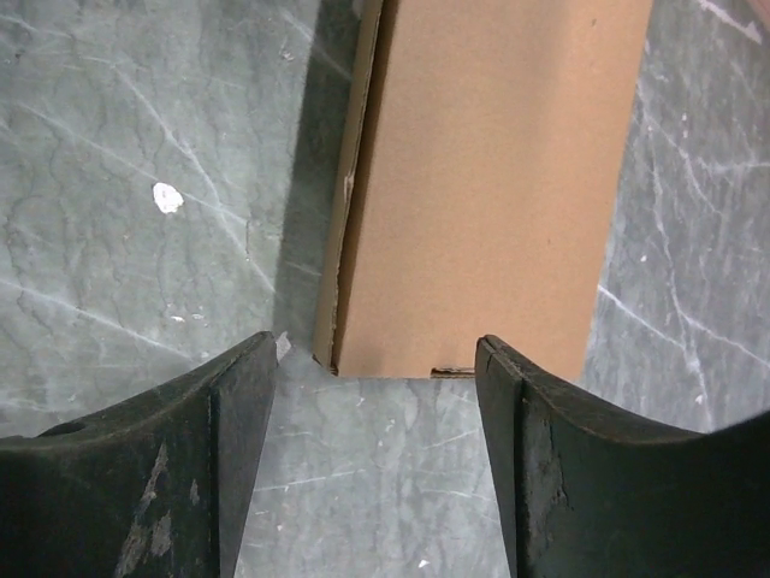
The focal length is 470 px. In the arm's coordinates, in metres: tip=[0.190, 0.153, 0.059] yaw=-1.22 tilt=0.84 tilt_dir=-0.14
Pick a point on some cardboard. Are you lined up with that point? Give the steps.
Cardboard: at (490, 111)
Where the gripper would land if it went straight down: (347, 318)
Gap right in the picture ~ 0.061 m
Gap up in the picture ~ 0.079 m
Picture right, in the arm's axes = (cos(yaw), sin(yaw)) = (cos(-1.22), sin(-1.22)) = (0.344, -0.939)
Picture up, in the arm's axes = (-sin(yaw), cos(yaw)) = (0.939, 0.344)
Move = gap right * picture right + gap up * picture up = 0.061 * (0.344, -0.939) + 0.079 * (0.939, 0.344) = (0.095, -0.030) m
Goal = tip + move = (0.190, 0.153) + (0.095, -0.030) = (0.285, 0.123) m
Length of the move = sqrt(0.095**2 + (-0.030)**2) = 0.100 m
Lined up (within 0.02 m)? 0.100 >= 0.02, so no
